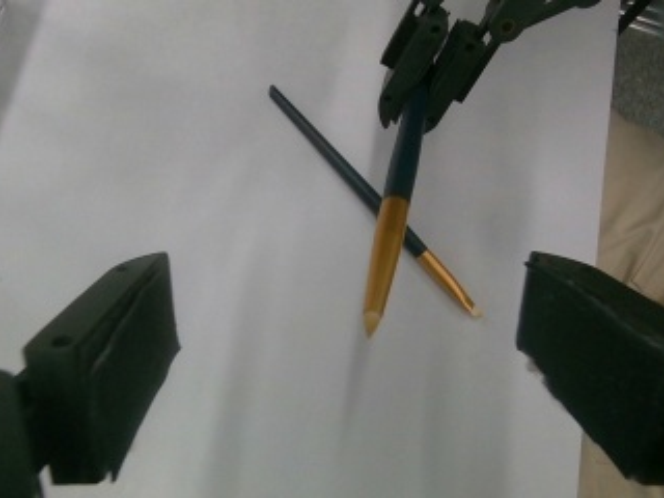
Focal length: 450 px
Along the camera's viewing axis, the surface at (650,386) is 0.065 metres out.
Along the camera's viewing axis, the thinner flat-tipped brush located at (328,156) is 0.215 metres out.
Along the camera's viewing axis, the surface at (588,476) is 0.306 metres out.
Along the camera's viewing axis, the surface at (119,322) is 0.069 metres out.
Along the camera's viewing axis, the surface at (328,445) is 0.193 metres out.
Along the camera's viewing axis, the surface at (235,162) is 0.207 metres out.
